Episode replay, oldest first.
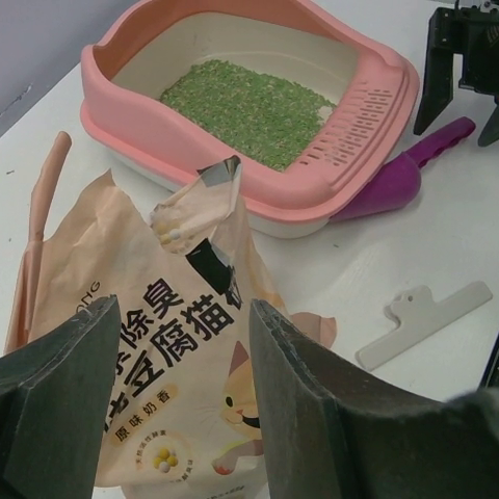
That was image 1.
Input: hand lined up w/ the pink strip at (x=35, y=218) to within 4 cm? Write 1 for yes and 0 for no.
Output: 0
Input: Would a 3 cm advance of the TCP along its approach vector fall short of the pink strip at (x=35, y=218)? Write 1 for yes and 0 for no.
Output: 1
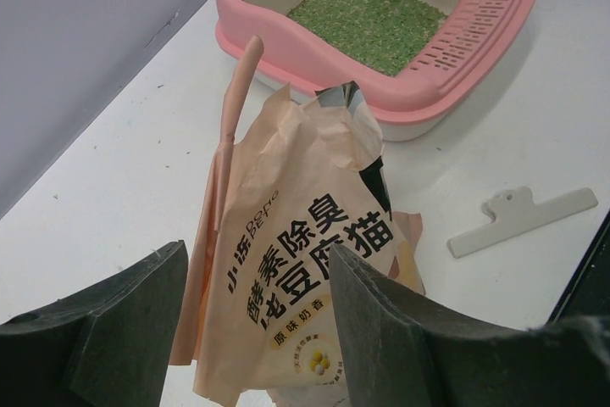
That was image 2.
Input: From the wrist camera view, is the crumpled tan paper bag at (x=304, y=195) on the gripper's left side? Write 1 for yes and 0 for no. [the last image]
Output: 0
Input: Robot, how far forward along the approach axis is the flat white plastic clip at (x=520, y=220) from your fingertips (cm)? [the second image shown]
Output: 15.1 cm or so.
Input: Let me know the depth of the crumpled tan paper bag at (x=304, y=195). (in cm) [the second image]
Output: It's about 21.8 cm away.
